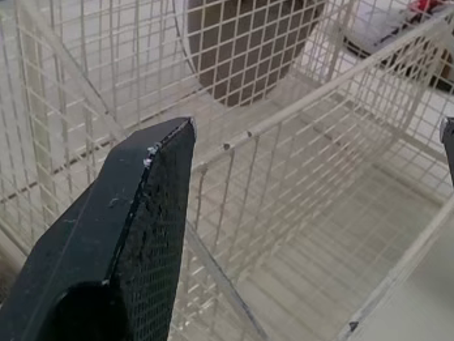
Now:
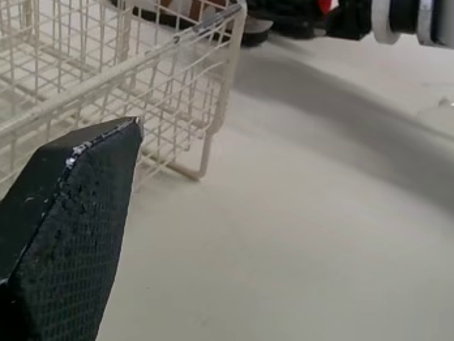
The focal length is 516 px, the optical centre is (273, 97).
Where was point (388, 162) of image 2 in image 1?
out of view
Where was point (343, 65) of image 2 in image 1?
out of view
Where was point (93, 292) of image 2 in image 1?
on the gripper
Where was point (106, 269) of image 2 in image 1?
on the gripper
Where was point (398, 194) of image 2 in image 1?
out of view
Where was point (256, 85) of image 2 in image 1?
out of view
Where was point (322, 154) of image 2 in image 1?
out of view
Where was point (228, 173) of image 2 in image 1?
out of view
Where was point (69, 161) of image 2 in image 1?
on the gripper
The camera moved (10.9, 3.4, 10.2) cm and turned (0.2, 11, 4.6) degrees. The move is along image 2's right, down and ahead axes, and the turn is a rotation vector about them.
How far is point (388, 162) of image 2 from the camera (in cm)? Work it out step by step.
Match in image 1: out of view, so can't triangulate
Depth ~ 34.8 cm
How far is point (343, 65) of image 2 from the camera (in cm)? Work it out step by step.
Match in image 1: out of view, so can't triangulate
Depth ~ 45.2 cm
